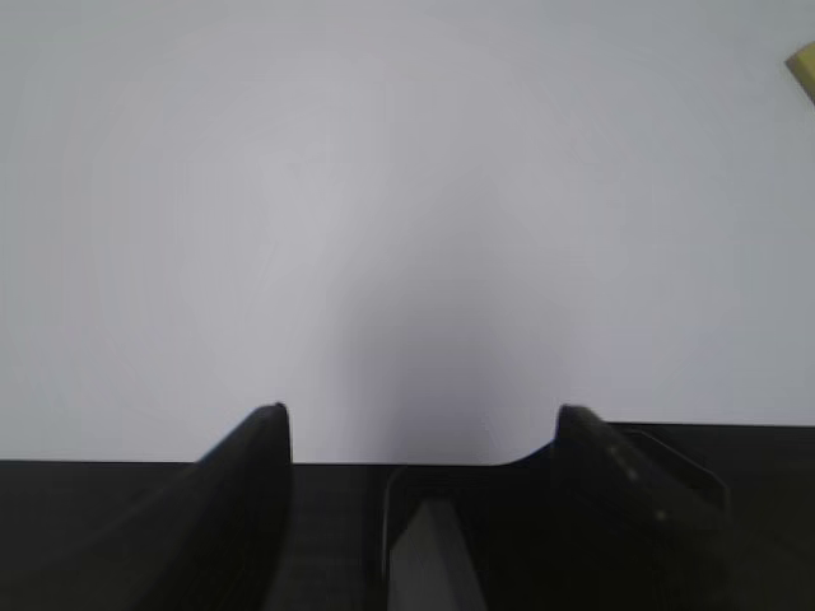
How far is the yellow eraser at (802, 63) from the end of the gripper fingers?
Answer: Approximately 35.2cm.
